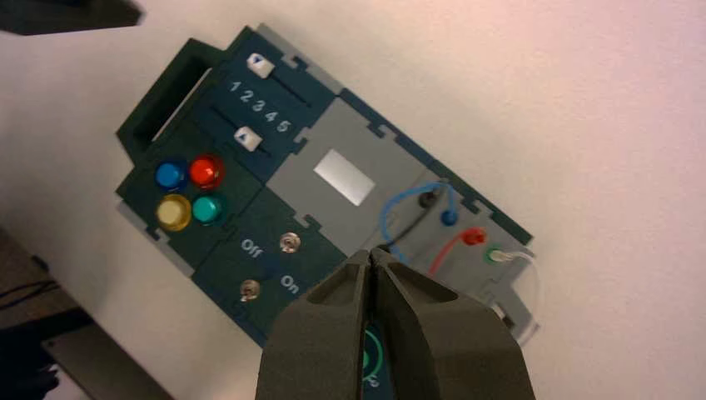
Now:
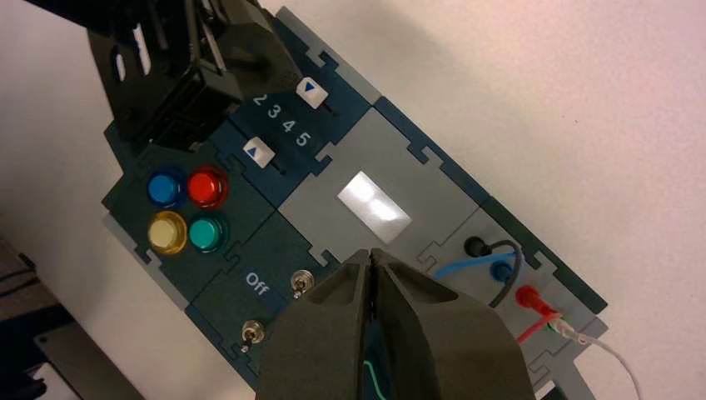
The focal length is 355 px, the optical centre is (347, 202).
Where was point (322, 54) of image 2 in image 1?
[295, 58]
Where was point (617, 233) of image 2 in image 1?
[550, 192]
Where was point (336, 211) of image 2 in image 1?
[314, 182]
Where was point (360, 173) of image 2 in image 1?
[332, 150]
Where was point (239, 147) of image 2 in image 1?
[231, 136]
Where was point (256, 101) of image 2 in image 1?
[243, 98]
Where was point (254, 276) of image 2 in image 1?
[249, 242]
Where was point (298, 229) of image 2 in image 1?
[283, 199]
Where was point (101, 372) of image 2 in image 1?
[108, 371]
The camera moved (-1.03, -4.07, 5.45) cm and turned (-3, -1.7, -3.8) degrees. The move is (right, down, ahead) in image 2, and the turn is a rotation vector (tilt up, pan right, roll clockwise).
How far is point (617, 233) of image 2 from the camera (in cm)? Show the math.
In image 1: (550, 192)
Lens distortion: small
Without the rotation = (550, 192) rotated by (3, 1.7, 3.8) degrees = (565, 187)
Shift in x = 565 - 617 = -52 px
Pixels from centre = 565 - 347 = 218 px
Depth = (focal length × move right - pixels from centre × move ahead) / shift = (355 × (-1.03) - 218 × 5.45) / (-52) = (-365.65 - 1188.1) / (-52) = -1553.75 / (-52) = 29.9 cm
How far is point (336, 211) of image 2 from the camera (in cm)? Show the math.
In image 1: (314, 182)
Lens distortion: small
Without the rotation = (314, 182) rotated by (3, 1.7, 3.8) degrees = (326, 162)
Shift in y = 162 - 211 = -49 px
Pixels from centre = 162 - 202 = -40 px
Depth = (focal length × move down - pixels from centre × move ahead) / shift = (355 × (-4.07) - (-40) × 5.45) / (-49) = (-1444.85 - (-218)) / (-49) = -1226.85 / (-49) = 25.0 cm
